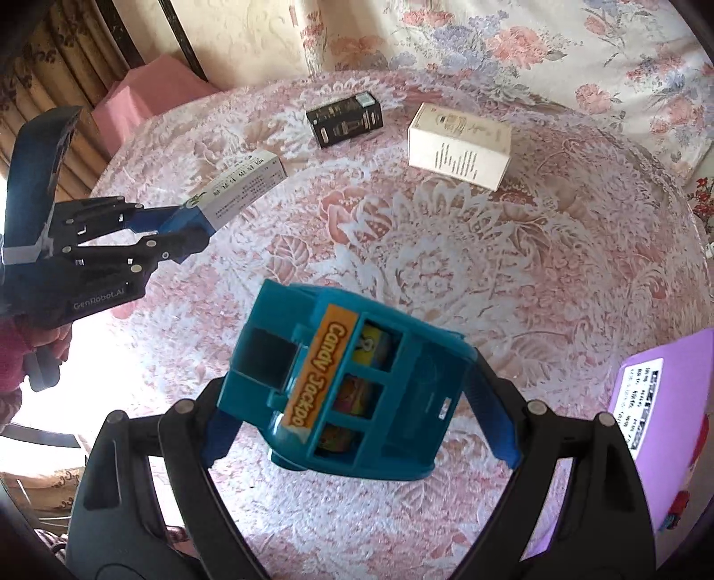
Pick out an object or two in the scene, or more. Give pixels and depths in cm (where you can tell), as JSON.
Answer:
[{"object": "teal candy dispenser", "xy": [348, 393], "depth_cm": 7.3}, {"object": "white box", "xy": [459, 145], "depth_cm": 21.4}, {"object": "black box", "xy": [344, 118], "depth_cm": 27.2}, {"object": "purple container", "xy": [665, 428]}, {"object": "red sleeve", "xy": [11, 357]}]

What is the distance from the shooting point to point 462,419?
0.565 ft

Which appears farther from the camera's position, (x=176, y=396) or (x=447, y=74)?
(x=447, y=74)

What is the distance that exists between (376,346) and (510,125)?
359mm

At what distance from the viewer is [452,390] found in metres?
0.09

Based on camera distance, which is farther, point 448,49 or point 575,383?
point 448,49

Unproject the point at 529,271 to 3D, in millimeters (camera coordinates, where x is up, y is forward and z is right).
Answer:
(6, 208, 147)

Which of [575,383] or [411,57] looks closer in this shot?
[575,383]

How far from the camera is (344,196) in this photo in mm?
263

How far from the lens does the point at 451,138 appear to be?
0.697 ft

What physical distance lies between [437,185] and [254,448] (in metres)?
0.29

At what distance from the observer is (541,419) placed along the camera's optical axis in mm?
65

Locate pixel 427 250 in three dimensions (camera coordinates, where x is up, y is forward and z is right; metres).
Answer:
(0.023, 0.228, 0.055)

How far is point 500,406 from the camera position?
0.08 meters

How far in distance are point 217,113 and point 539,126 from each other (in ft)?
1.75

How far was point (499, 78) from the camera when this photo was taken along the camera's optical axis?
452 millimetres

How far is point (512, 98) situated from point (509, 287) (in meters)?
0.32

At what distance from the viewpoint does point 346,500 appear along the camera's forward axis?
0.16 metres
